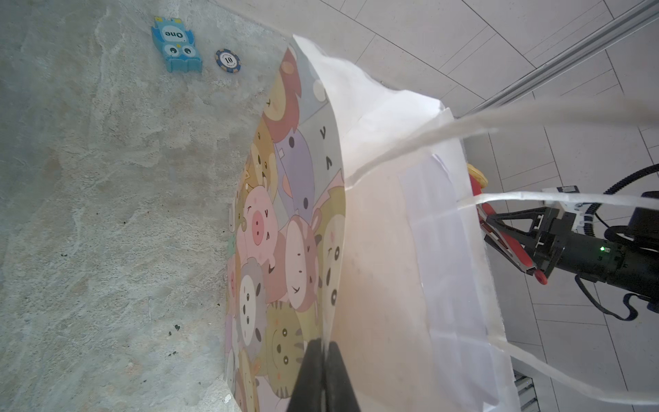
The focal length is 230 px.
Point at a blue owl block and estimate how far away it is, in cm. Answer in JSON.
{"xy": [172, 39], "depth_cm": 33.1}
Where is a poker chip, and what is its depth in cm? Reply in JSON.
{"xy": [227, 60], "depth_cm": 38.3}
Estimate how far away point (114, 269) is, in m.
0.256
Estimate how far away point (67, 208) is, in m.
0.249
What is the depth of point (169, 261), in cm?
28.2
